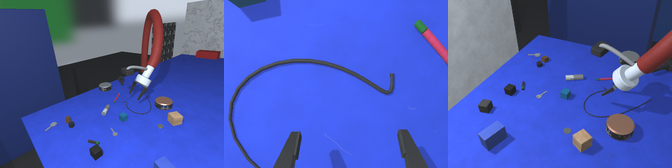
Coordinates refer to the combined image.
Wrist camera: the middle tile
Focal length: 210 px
<question>Let me check the distance from the point at column 415, row 47 to the point at column 331, row 128. Use centimeters. Digits only.</question>
<answer>10.4</answer>
<question>Estimate depth: the point at column 318, row 5. Use centimeters. Digits only.</question>
<answer>17.8</answer>
<question>Estimate the camera's range to the point at column 241, row 30. Use centimeters. Digits only.</question>
<answer>18.0</answer>
<question>Measure how far the point at column 340, row 86 and the point at column 318, row 5 are from each other. Use centimeters. Digits only.</question>
<answer>7.4</answer>
<question>Range to the point at column 389, row 96 (centimeters)? Digits only.</question>
<answer>18.1</answer>
